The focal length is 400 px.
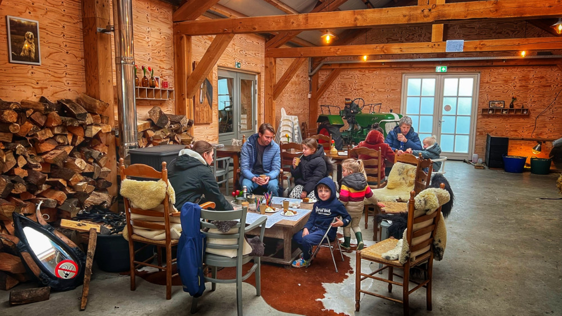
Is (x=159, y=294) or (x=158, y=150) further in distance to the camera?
(x=158, y=150)

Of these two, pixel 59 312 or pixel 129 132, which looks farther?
pixel 129 132

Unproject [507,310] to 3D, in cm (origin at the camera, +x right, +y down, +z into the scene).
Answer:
(168, 113, 293)

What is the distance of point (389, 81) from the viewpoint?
1195cm

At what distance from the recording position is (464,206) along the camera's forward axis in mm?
6027

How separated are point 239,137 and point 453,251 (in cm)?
519

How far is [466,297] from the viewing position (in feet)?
10.2

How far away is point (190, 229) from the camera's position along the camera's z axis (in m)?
2.58

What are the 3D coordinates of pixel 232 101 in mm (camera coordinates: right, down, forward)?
(-968, -1144, 7961)

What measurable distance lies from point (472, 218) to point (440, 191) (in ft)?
10.4

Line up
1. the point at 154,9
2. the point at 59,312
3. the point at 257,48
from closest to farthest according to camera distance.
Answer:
the point at 59,312
the point at 154,9
the point at 257,48

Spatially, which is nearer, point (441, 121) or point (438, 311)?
point (438, 311)

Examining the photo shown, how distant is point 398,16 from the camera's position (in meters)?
4.66

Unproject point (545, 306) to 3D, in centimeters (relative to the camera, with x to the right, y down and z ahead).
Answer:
(200, 113, 299)

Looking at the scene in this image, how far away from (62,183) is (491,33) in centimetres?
1129

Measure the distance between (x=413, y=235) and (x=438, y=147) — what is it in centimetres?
332

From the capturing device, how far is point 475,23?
1105cm

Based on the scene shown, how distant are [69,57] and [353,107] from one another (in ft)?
24.0

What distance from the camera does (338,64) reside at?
1214cm

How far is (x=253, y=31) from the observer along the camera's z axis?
5.46m

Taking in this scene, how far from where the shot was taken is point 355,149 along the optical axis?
17.0 ft

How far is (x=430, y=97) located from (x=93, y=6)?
9.79 meters

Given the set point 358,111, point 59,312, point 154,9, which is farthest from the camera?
point 358,111
